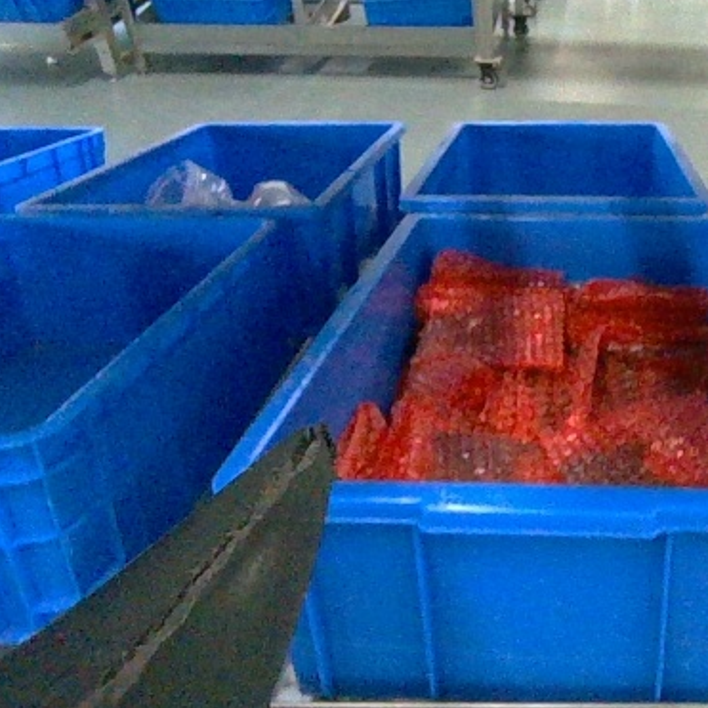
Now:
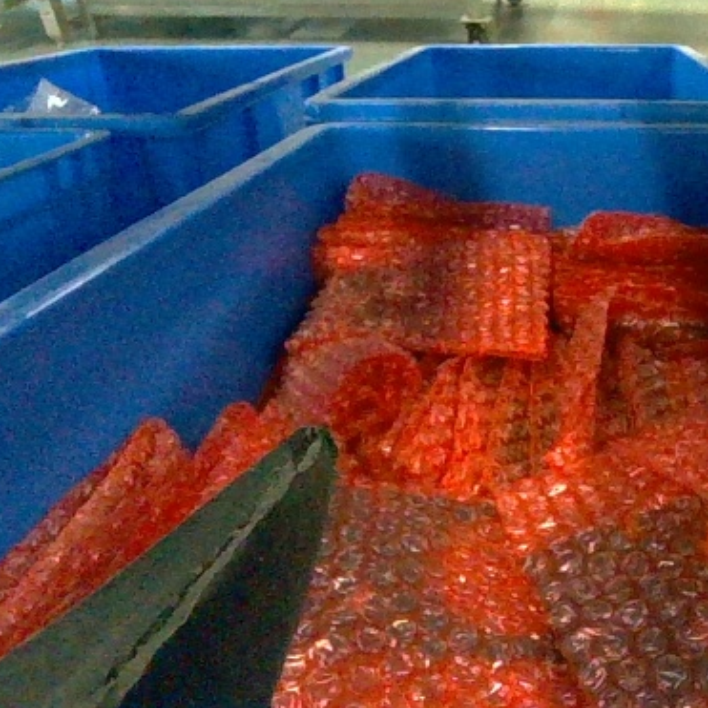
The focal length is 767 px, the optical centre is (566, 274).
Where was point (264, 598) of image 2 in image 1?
on the gripper
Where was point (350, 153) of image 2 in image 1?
[433, 235]
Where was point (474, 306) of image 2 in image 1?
[520, 338]
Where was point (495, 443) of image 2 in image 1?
[537, 416]
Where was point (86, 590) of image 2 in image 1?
[368, 473]
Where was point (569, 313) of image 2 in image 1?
[576, 342]
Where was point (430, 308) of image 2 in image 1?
[493, 339]
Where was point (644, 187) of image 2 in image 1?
[624, 257]
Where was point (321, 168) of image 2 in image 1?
[417, 247]
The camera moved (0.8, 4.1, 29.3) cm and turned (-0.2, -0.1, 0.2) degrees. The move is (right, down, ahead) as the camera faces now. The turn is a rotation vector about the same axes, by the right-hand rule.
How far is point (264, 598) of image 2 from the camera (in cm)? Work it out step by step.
Same point in image 1: it moves with the camera, so can't triangulate
Estimated depth ~ 8.0 cm
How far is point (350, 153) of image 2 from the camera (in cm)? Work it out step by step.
Same point in image 1: (433, 235)
Lens distortion: small
Without the rotation = (433, 235) rotated by (0.2, 0.1, -0.2) degrees = (434, 233)
Parallax in x = 434 - 350 = 84 px
Pixels from centre = 434 - 566 = -132 px
Depth = (focal length * move right - pixels from centre * move ahead) / parallax = (767 * 0.8 - (-132) * 29.3) / 84 = (613.6 - (-3867.6)) / 84 = 4481.2 / 84 = 53.3 cm
